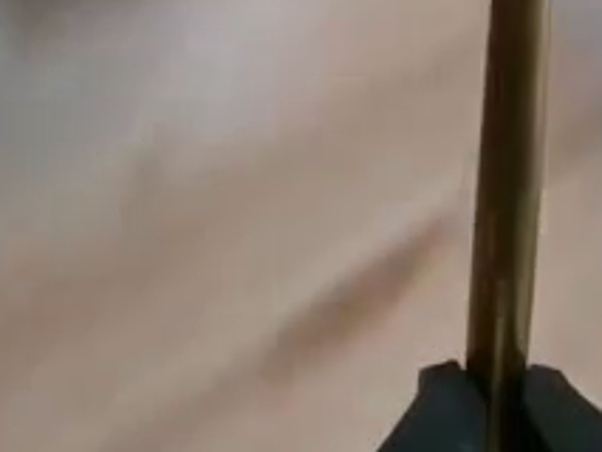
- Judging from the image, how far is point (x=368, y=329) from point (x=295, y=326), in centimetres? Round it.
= 2
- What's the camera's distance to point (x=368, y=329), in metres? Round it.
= 0.26
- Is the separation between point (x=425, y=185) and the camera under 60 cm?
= yes
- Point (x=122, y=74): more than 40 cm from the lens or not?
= no
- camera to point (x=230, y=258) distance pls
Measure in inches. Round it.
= 9
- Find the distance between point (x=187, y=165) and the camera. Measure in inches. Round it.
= 9
